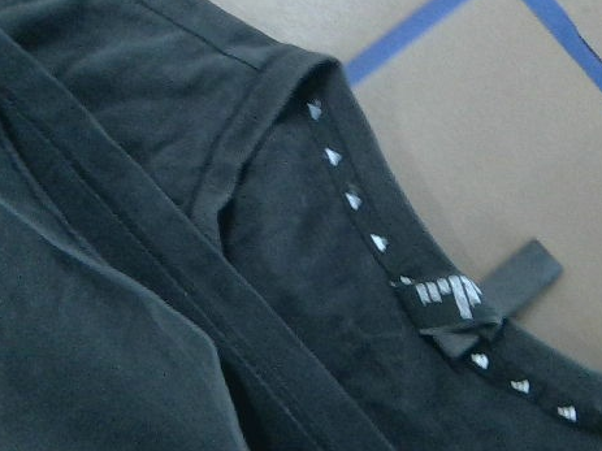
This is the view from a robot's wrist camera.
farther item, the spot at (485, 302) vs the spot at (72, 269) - the spot at (72, 269)
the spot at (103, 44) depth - 24.9 cm
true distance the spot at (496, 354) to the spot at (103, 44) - 19.7 cm
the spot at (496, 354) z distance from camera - 22.0 cm
